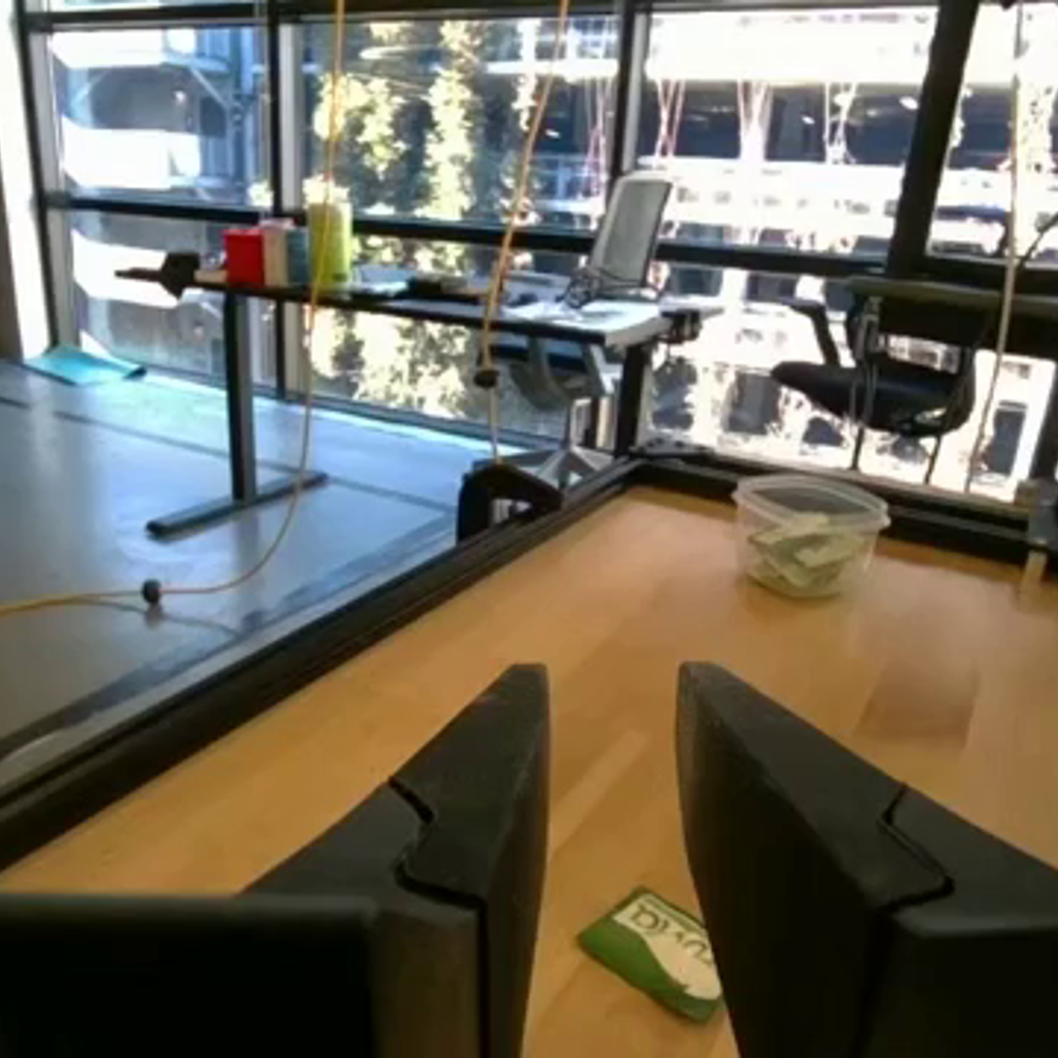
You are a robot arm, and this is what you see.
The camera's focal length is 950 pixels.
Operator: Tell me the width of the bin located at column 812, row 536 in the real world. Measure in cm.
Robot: Somewhere near 8.8 cm.
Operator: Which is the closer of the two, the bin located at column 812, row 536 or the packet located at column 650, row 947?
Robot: The packet is closer.
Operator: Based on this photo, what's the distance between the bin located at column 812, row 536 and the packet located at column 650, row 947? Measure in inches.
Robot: Around 13.3 in.
